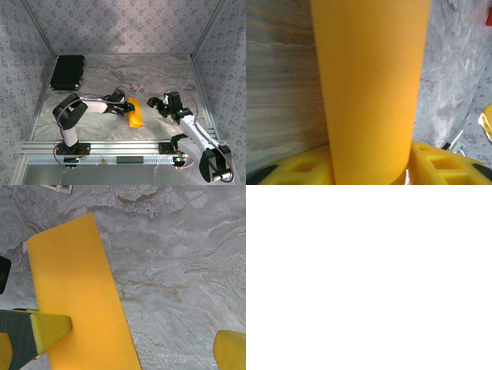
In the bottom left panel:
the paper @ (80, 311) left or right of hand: left
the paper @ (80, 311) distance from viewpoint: 9 inches
